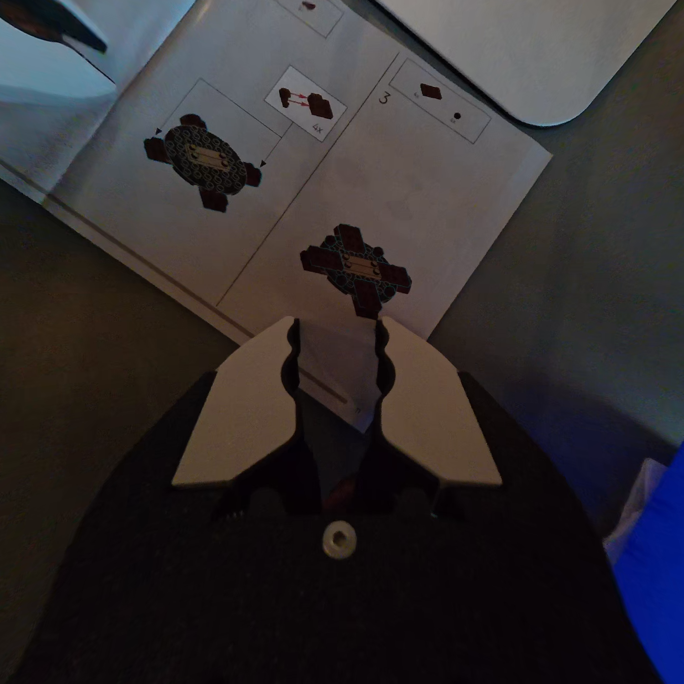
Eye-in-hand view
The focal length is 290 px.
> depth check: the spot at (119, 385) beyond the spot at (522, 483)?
yes
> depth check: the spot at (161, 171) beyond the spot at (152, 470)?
yes
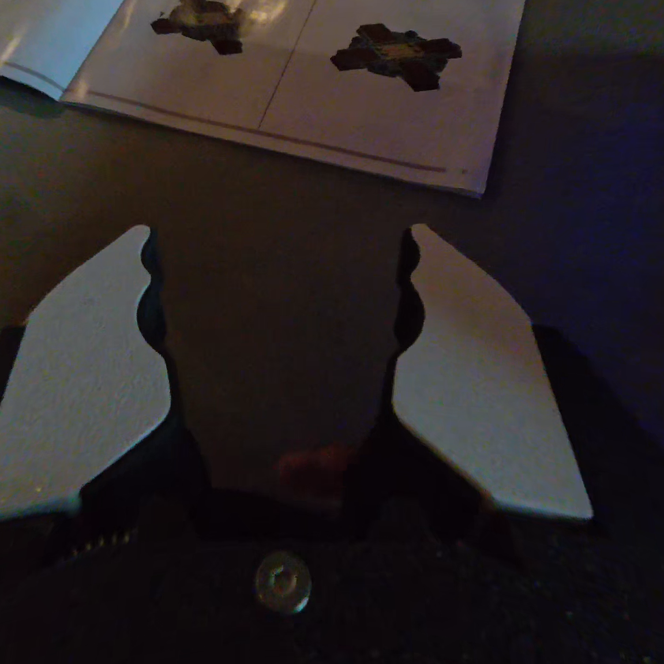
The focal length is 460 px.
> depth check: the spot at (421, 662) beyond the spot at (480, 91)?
no
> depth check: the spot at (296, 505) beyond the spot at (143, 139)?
no
